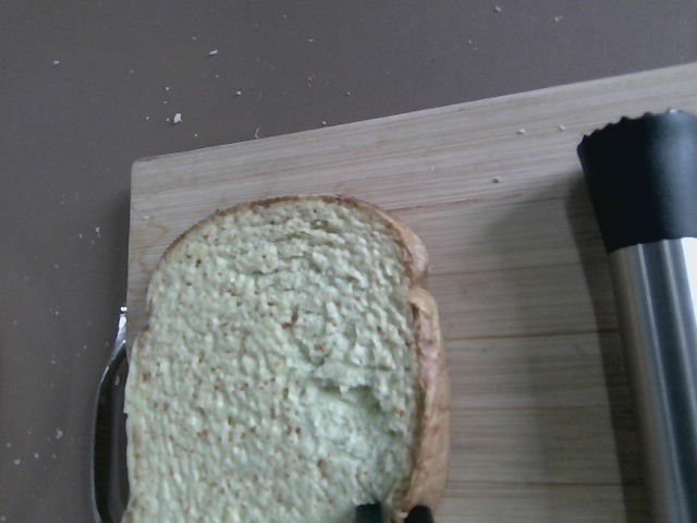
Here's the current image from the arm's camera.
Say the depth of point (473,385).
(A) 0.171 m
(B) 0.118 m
A

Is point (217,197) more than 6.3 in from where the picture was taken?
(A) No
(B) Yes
B

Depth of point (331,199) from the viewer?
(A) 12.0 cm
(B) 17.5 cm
B

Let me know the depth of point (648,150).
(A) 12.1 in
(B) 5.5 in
B

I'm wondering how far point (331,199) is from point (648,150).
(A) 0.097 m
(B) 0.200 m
A

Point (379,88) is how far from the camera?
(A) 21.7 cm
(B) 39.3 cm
A

